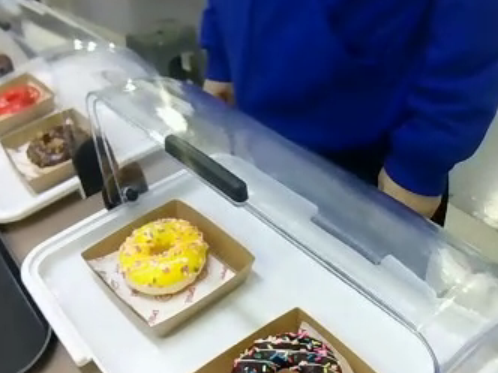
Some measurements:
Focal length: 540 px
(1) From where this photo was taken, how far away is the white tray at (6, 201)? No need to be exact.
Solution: About 0.68 m from the camera.
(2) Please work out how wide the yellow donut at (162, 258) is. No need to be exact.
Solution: About 0.09 m, judging by the image.
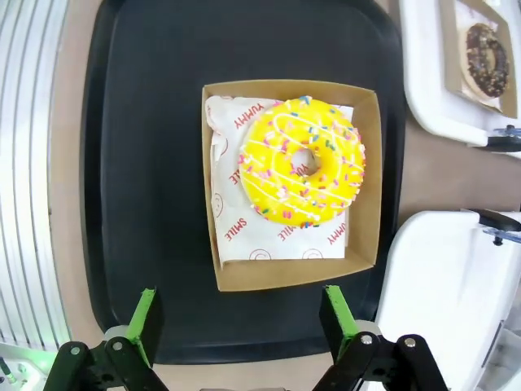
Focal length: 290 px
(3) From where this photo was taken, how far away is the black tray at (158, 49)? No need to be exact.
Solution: About 0.20 m from the camera.
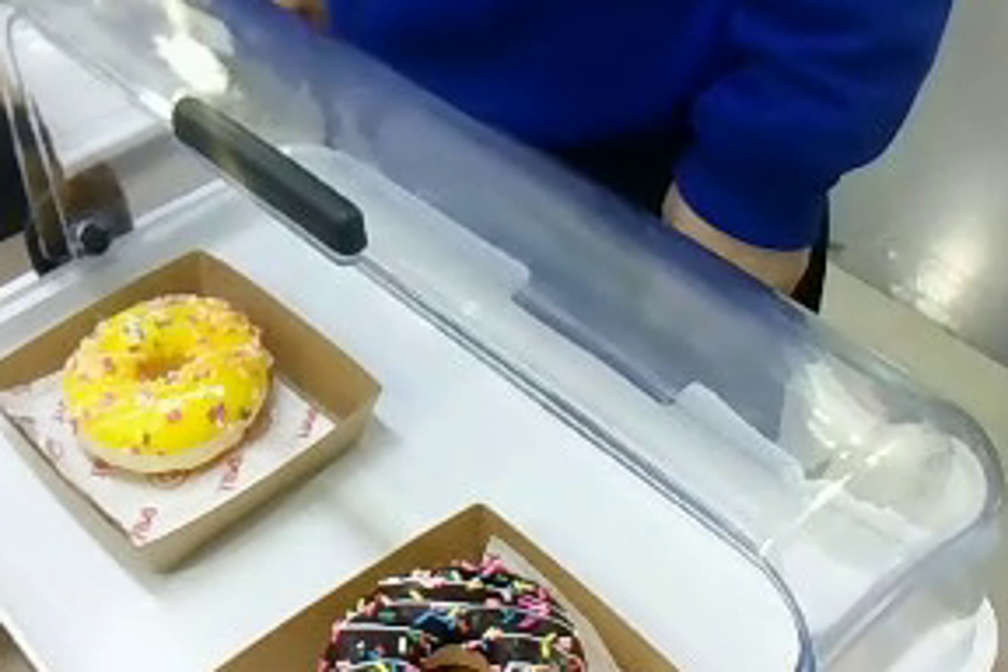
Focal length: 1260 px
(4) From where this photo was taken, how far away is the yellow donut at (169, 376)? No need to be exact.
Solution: About 0.55 m from the camera.
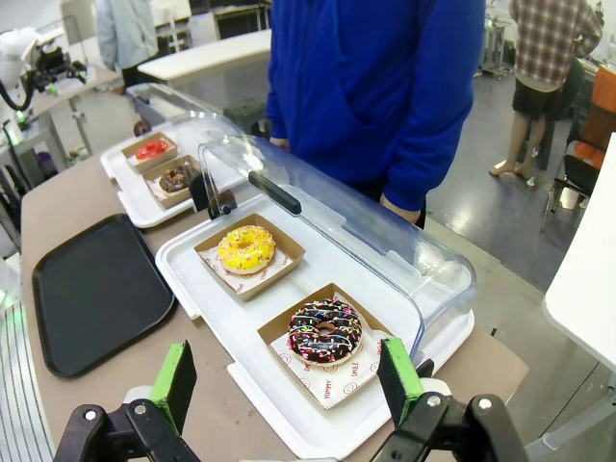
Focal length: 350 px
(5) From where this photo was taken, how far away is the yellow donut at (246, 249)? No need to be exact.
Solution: About 0.55 m from the camera.
